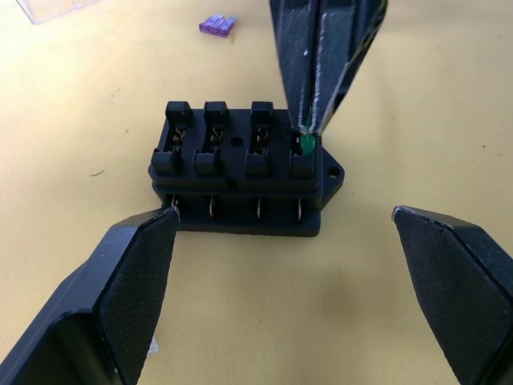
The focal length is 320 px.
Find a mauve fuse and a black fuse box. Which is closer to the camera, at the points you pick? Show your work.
Mauve fuse: pixel (218, 25), depth ≈ 19.3 cm
Black fuse box: pixel (240, 172), depth ≈ 11.4 cm
Comparison: 11.4 < 19.3
Answer: black fuse box
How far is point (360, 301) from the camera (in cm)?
11.2
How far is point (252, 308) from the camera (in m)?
0.118
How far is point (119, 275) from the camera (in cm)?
6.4
